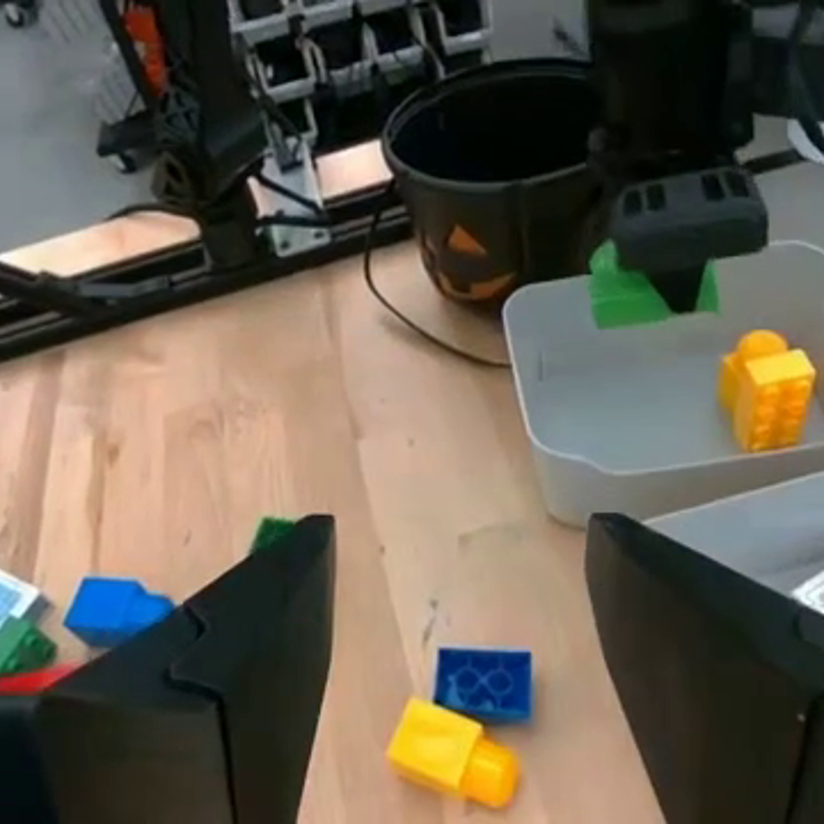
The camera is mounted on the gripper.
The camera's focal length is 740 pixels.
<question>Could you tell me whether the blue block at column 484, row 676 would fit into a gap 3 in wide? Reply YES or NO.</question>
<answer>YES</answer>
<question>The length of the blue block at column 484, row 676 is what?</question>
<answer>about 1.9 in</answer>
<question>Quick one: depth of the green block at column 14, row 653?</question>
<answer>about 16.8 in</answer>
